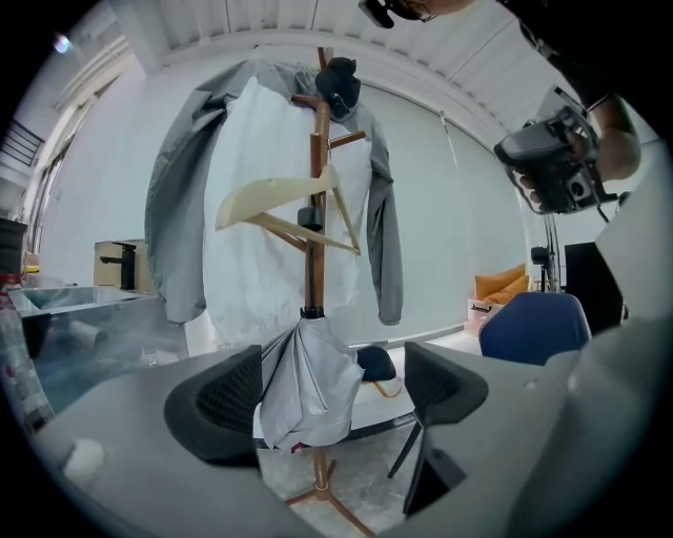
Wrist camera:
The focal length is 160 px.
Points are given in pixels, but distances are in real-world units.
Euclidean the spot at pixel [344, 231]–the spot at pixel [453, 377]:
13.7 inches.
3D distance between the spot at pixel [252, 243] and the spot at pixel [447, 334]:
55.0 inches.
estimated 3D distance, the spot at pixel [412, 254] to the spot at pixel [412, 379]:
38.9 inches.
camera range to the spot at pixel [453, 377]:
1.6 inches.
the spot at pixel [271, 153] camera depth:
10.2 inches.
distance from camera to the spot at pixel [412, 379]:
2.5 inches.
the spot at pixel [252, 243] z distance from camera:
9.7 inches.
